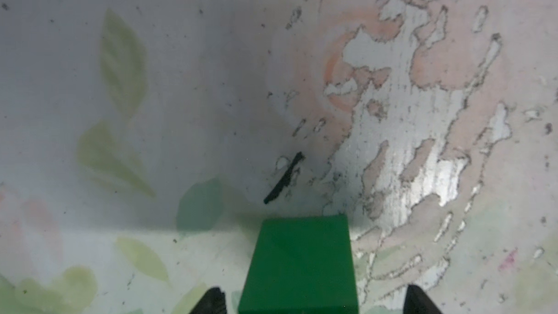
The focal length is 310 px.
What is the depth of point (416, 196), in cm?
11.0
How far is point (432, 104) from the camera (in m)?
0.101
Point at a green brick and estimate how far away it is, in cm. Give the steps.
Position in the image: (297, 309)
Edges: (240, 299), (356, 292)
Span in pixels = sqrt((356 - 240)^2 + (299 - 292)^2) = 116 px
Physical span: about 3.0 cm
Depth = focal length * physical span / span in pixels = 310 * 3.0 / 116 = 8.0 cm
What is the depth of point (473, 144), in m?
0.104
